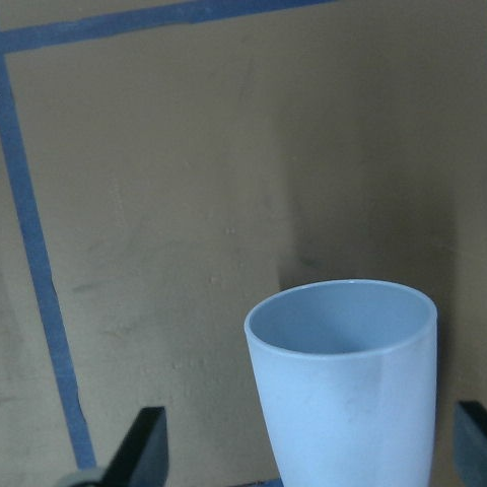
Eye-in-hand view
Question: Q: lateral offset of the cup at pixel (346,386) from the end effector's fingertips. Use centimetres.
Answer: 1.4 cm right

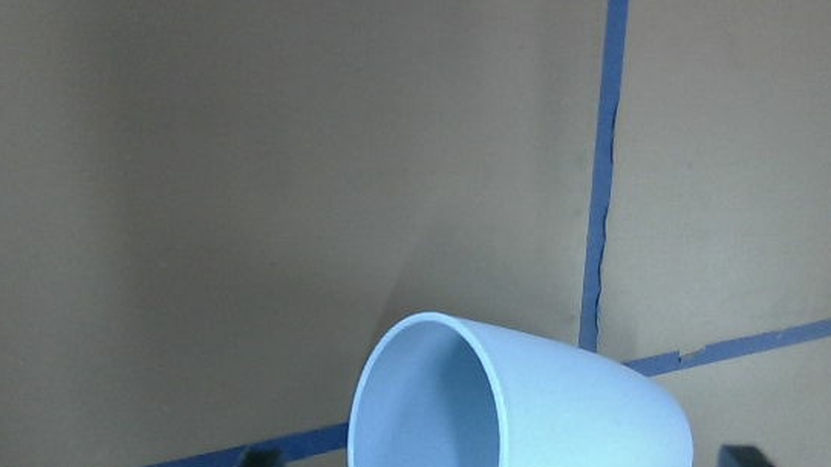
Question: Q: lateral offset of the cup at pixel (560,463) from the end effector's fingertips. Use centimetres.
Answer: 1.6 cm right

